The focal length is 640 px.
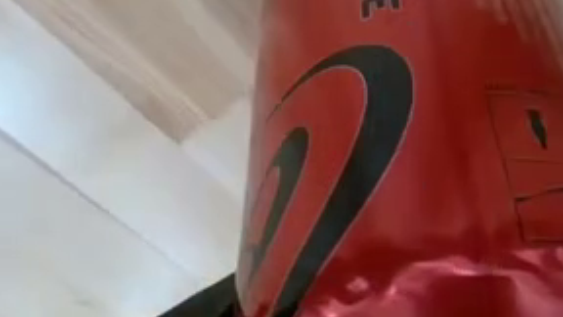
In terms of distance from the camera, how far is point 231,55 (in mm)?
198

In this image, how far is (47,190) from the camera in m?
0.244

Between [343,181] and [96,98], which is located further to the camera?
[96,98]

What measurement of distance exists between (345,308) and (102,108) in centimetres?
16.3

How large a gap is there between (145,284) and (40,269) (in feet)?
0.136

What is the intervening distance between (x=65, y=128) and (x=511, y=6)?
168mm

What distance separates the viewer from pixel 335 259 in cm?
7.7

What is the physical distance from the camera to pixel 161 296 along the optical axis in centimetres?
27.1

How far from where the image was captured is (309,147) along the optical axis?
0.090m

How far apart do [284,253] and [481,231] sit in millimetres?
26

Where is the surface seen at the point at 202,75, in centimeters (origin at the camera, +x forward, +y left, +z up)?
(20.4, 2.3, 2.5)

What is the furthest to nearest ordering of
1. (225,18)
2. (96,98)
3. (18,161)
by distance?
(18,161), (96,98), (225,18)

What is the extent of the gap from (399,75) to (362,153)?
1.3cm

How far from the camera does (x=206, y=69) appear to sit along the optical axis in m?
0.203

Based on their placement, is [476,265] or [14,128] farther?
[14,128]

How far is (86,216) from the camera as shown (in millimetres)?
249

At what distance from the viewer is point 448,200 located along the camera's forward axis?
0.073 meters

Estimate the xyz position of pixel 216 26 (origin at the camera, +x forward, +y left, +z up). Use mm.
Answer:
(194, 18, 38)

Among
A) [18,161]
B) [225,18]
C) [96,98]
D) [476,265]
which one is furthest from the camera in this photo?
[18,161]

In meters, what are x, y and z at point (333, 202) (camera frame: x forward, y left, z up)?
(0.082, -0.007, -0.006)

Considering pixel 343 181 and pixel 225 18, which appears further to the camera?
pixel 225 18

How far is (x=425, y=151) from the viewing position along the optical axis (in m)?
0.079

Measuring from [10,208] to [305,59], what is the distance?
18.5 centimetres
